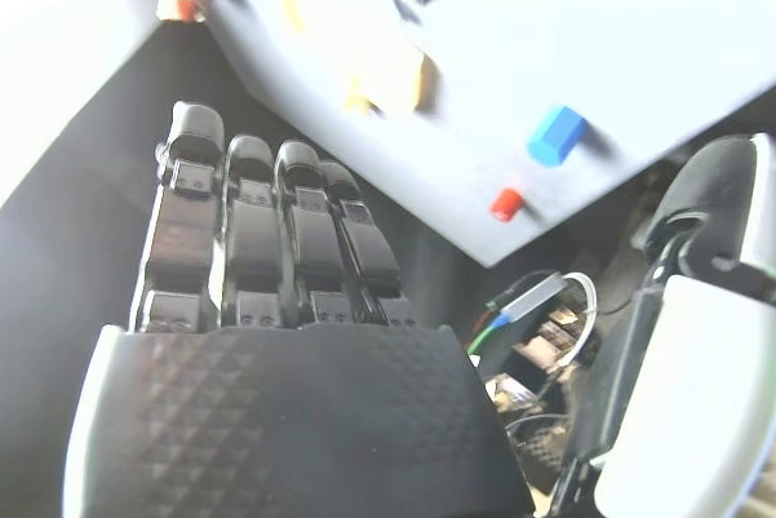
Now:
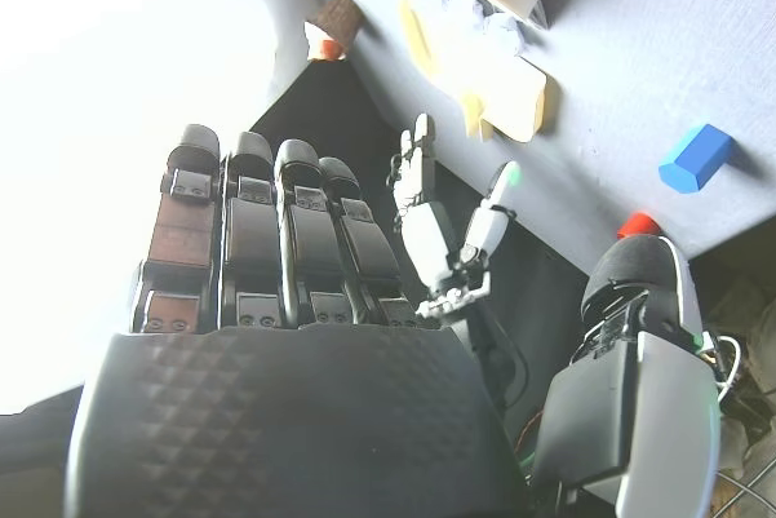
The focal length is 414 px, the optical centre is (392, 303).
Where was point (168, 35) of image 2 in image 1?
out of view
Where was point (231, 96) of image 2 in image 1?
[65, 57]
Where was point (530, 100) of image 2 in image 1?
[408, 77]
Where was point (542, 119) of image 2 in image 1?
[419, 96]
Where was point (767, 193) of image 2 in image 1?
[609, 168]
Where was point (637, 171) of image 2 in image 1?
[504, 148]
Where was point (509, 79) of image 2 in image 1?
[385, 54]
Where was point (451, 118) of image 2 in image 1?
[323, 91]
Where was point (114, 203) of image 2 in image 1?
out of view
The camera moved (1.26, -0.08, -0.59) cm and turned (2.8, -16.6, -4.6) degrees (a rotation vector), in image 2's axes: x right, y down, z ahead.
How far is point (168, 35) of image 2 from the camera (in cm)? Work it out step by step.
In image 1: out of view, so can't triangulate
Depth: about 53.1 cm
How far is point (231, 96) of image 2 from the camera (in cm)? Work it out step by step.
In image 1: (65, 57)
Lens distortion: too large to triangulate
Depth: about 64.8 cm
